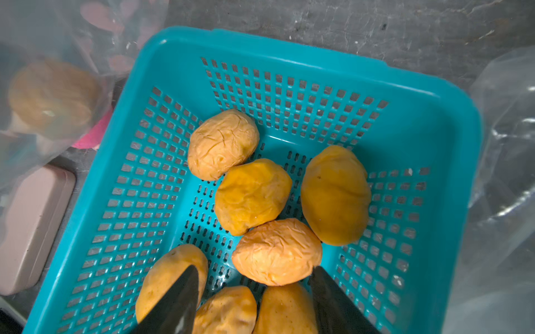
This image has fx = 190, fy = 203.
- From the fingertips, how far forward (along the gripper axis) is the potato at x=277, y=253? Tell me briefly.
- The potato at x=277, y=253 is 5.3 centimetres ahead.
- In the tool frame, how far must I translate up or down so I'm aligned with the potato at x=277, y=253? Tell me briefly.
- Go 4.9 centimetres down.
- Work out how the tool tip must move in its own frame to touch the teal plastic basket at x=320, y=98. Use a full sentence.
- Shift 5.1 centimetres to the right, 6.7 centimetres up and 10.2 centimetres forward.
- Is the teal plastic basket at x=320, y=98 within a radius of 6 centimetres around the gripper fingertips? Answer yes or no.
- No
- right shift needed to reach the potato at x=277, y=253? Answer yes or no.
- Yes
